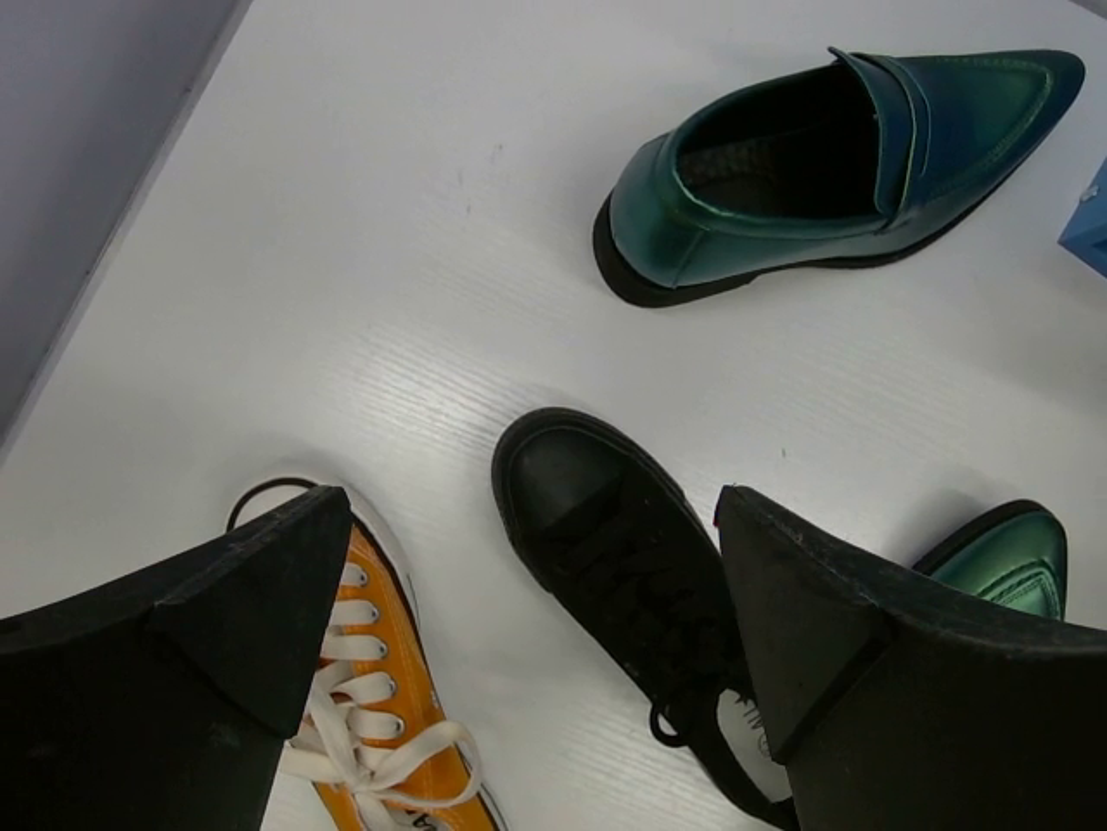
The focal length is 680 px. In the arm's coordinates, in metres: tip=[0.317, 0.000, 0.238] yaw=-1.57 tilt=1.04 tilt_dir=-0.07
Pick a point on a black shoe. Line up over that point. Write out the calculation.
Black shoe: at (601, 523)
Where the gripper would land: (502, 512)
Offset right in the picture ≈ 0.047 m
Offset up in the picture ≈ -0.006 m
Picture right, in the arm's axes = (cos(yaw), sin(yaw)) = (cos(-1.57), sin(-1.57)) = (0.001, -1.000)
Picture up, in the arm's axes = (-sin(yaw), cos(yaw)) = (1.000, 0.001)
Move = offset right × picture right + offset up × picture up = 0.047 × (0.001, -1.000) + (-0.006) × (1.000, 0.001) = (-0.006, -0.047) m
Goal = tip + move = (0.317, 0.000) + (-0.006, -0.047) = (0.311, -0.047) m
Length of the move = √((-0.006)² + (-0.047)²) = 0.047 m
Lined up before the move (within 0.02 m)? 0.047 ≥ 0.02, so no
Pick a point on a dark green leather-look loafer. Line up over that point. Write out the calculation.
Dark green leather-look loafer: at (839, 165)
Where the gripper would land: (502, 512)
Offset right in the picture ≈ 0.174 m
Offset up in the picture ≈ 0.177 m
Picture right, in the arm's axes = (cos(yaw), sin(yaw)) = (cos(-1.57), sin(-1.57)) = (0.001, -1.000)
Picture up, in the arm's axes = (-sin(yaw), cos(yaw)) = (1.000, 0.001)
Move = offset right × picture right + offset up × picture up = 0.174 × (0.001, -1.000) + 0.177 × (1.000, 0.001) = (0.177, -0.174) m
Goal = tip + move = (0.317, 0.000) + (0.177, -0.174) = (0.494, -0.174) m
Length of the move = √(0.177² + (-0.174)²) = 0.248 m
Lined up before the move (within 0.02 m)? 0.248 ≥ 0.02, so no
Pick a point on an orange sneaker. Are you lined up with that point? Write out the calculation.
Orange sneaker: at (390, 766)
Where the gripper would land: (502, 512)
Offset right in the picture ≈ -0.049 m
Offset up in the picture ≈ -0.106 m
Picture right, in the arm's axes = (cos(yaw), sin(yaw)) = (cos(-1.57), sin(-1.57)) = (0.001, -1.000)
Picture up, in the arm's axes = (-sin(yaw), cos(yaw)) = (1.000, 0.001)
Move = offset right × picture right + offset up × picture up = -0.049 × (0.001, -1.000) + (-0.106) × (1.000, 0.001) = (-0.106, 0.049) m
Goal = tip + move = (0.317, 0.000) + (-0.106, 0.049) = (0.211, 0.049) m
Length of the move = √((-0.106)² + 0.049²) = 0.117 m
Lined up (within 0.02 m)? 0.117 ≥ 0.02, so no
